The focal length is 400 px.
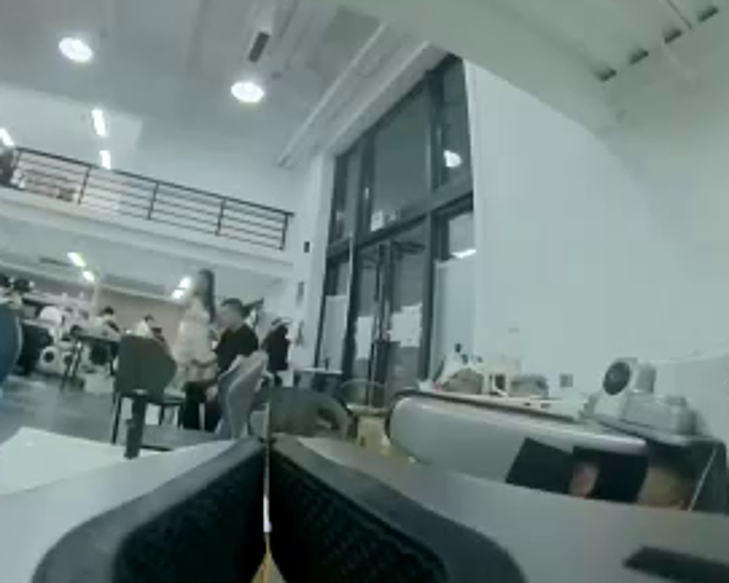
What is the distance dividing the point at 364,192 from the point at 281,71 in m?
2.044

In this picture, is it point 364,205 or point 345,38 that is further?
point 364,205

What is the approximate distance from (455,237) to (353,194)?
2210 mm

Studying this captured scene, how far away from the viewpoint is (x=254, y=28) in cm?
410.2

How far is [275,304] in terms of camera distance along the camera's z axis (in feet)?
21.754

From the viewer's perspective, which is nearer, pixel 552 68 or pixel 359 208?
pixel 552 68

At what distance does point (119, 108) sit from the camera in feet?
16.467

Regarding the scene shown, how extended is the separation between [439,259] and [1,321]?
3.774 metres

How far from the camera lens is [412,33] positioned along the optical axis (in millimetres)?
1760

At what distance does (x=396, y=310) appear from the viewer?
4.666 m

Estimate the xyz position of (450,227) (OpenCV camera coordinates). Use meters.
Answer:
(0.891, -0.648, 4.216)

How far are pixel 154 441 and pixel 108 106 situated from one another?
226.06 inches

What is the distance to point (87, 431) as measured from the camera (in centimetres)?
273.2

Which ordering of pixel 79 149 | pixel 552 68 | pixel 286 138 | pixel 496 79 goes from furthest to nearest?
pixel 286 138, pixel 79 149, pixel 496 79, pixel 552 68

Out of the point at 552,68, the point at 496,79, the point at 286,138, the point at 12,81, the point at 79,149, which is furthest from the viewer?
the point at 286,138

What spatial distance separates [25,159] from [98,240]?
5.766ft

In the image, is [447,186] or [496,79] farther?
[447,186]

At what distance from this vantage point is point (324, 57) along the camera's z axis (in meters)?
4.755

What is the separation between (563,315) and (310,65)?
14.228ft

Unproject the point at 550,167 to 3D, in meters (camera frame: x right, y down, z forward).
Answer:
(1.355, -0.846, 2.836)

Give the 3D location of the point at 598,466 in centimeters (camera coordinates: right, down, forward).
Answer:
(9.8, 7.2, 16.2)

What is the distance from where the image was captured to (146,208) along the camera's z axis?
550.3 centimetres

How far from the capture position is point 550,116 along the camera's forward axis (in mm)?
2855
